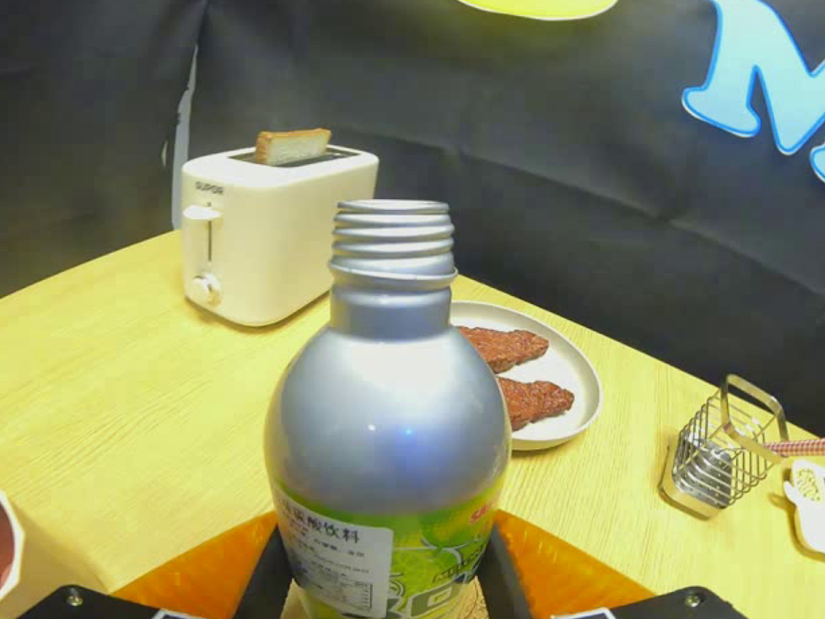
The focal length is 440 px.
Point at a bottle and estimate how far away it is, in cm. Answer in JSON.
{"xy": [388, 448], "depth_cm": 8.6}
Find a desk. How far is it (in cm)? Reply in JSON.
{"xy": [105, 408], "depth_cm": 31.5}
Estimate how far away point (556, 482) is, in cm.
31.0
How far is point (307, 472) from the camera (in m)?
0.091
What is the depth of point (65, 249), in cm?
73.8
